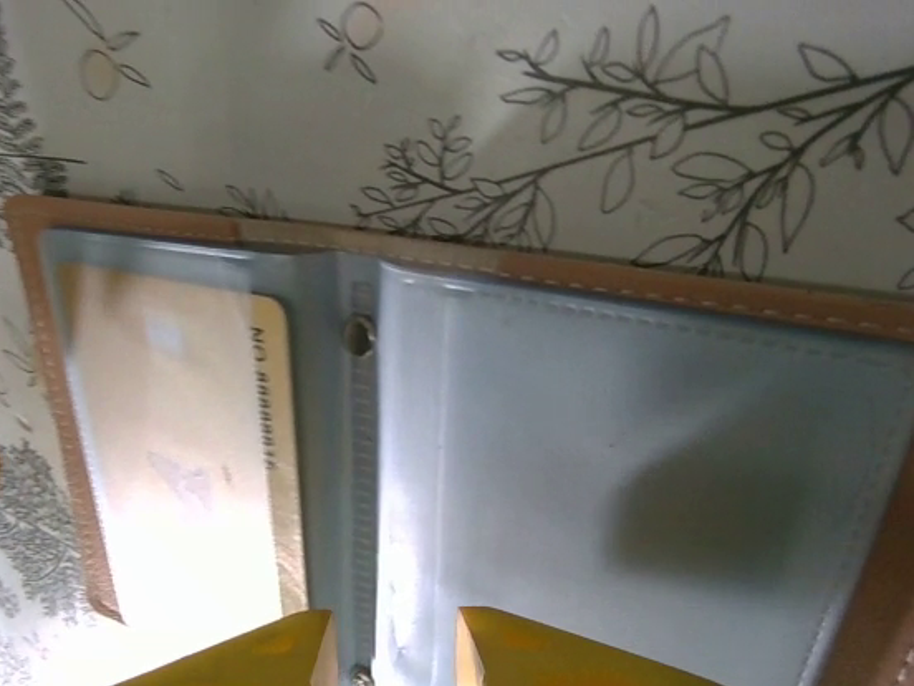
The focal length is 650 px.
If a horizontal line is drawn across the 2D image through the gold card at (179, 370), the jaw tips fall below it.
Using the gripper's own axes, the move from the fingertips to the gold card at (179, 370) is 3.7 cm to the left, 2.8 cm up and 3.5 cm forward.
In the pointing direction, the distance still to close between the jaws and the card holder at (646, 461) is 0.6 cm.
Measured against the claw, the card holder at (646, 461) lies right.
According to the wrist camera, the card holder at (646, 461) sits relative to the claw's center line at 2.6 cm up.
